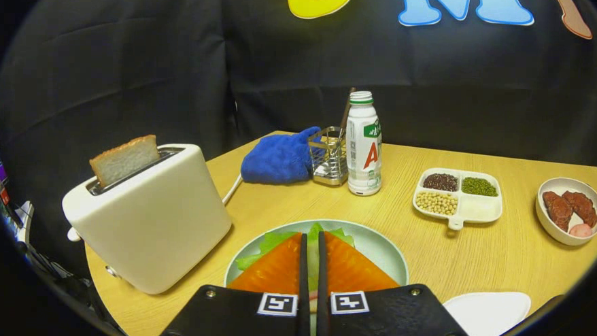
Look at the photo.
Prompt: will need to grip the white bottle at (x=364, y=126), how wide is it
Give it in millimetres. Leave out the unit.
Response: 60

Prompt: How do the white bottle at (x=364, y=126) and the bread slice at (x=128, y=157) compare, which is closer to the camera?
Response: bread slice

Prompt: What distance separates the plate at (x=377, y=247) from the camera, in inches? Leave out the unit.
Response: 9.6

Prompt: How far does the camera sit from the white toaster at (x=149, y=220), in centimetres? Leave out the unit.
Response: 18.6

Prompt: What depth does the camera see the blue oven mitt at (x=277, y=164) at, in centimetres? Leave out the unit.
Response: 46.8

